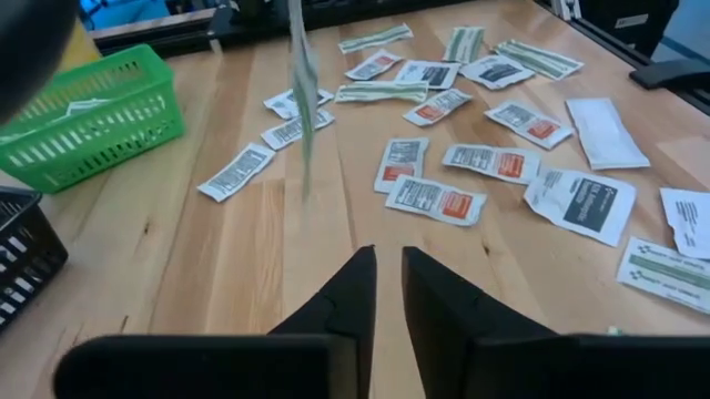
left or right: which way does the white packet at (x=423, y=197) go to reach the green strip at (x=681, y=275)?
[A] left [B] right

B

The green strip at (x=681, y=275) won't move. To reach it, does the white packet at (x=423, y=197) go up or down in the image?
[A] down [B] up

A

